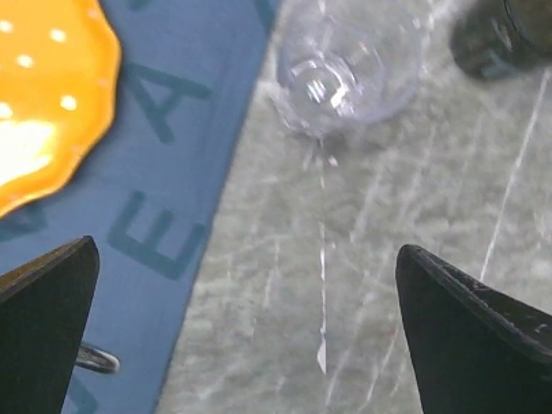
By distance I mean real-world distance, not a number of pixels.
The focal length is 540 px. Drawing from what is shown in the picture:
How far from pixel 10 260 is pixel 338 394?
0.792ft

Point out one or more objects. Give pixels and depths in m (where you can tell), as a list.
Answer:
- blue placemat [173, 106]: 0.370 m
- clear glass [348, 66]

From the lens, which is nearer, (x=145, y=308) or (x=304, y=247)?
(x=145, y=308)

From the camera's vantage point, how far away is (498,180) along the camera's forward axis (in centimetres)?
41.8

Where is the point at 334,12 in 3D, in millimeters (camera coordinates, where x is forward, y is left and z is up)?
(401, -45, 148)

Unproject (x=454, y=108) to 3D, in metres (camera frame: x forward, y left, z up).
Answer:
(0.415, -0.139, 0.077)

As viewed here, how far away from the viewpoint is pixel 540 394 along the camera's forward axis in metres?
0.07

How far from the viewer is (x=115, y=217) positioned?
357mm

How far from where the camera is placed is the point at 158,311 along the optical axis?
359mm

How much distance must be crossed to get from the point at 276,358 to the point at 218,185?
0.13 metres

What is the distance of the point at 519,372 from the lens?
0.260ft

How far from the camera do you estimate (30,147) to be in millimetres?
342

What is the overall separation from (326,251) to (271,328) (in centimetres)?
6.7

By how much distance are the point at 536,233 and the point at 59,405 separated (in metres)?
0.39

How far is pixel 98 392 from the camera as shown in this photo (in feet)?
1.14

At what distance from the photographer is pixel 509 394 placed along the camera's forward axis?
83 millimetres

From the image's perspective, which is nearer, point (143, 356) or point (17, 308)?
point (17, 308)
